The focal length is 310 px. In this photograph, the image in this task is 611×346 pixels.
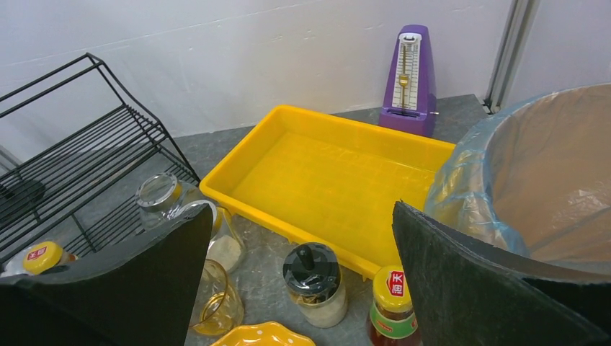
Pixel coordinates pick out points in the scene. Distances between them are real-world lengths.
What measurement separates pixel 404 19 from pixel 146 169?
607 mm

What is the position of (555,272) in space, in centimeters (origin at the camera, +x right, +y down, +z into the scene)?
(5.5, 2.2, 6.8)

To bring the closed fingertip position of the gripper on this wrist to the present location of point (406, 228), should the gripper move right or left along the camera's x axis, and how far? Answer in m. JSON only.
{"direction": "right", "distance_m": 0.044}

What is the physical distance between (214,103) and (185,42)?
5.44 inches

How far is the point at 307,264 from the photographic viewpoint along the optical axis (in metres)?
0.33

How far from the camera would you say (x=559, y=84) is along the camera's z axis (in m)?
0.47

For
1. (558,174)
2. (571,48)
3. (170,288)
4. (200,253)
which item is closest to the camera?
(170,288)

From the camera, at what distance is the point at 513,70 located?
580mm

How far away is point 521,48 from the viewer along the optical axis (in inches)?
21.60

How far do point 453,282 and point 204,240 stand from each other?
0.335 feet

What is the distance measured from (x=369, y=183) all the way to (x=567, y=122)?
300 mm

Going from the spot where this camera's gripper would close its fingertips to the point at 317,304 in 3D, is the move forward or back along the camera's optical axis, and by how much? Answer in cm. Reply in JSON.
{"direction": "forward", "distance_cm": 18.8}

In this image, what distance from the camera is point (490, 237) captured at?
0.18 m

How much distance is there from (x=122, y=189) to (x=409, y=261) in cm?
68.3

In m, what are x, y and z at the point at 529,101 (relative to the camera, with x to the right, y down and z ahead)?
(0.178, -0.057, 0.244)

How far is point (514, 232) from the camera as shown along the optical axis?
17.5 centimetres

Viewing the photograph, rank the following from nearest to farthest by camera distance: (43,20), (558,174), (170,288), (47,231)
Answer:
(170,288)
(558,174)
(43,20)
(47,231)

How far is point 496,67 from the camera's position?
0.60m

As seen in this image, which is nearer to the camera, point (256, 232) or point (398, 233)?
point (398, 233)

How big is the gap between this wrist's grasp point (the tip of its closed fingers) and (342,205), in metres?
0.37

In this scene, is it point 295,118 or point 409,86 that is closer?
point 409,86

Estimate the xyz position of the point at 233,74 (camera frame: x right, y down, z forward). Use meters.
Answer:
(-0.145, -0.203, 0.637)

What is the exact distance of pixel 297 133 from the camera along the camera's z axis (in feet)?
2.15

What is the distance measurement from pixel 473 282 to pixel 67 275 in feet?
0.31

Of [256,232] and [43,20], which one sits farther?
[43,20]

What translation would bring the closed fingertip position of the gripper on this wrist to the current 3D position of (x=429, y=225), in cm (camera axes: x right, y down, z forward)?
(4.5, 0.1, -4.0)

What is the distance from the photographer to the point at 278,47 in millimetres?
593
